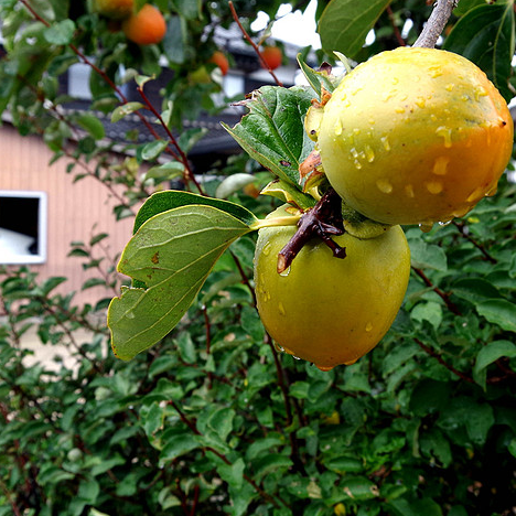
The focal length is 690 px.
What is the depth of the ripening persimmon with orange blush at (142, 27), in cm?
171.4
